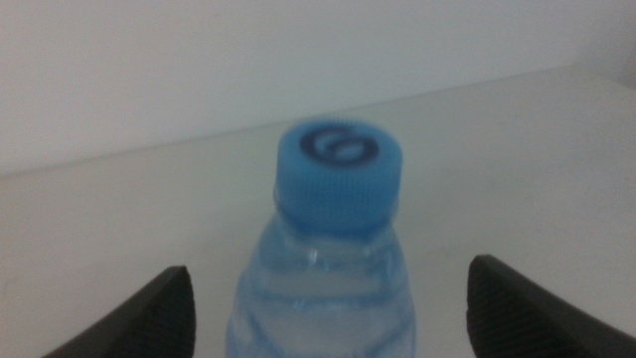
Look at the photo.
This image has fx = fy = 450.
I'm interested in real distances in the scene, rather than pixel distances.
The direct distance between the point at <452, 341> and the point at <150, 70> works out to 31 cm.
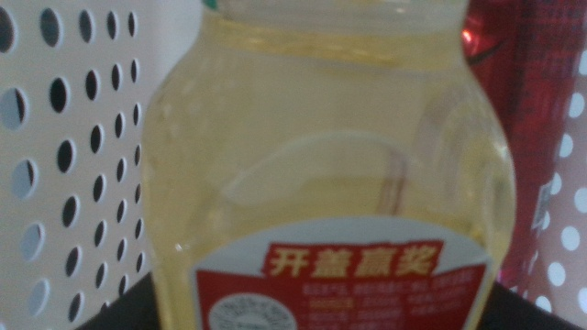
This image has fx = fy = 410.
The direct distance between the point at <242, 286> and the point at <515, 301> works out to 6 cm.
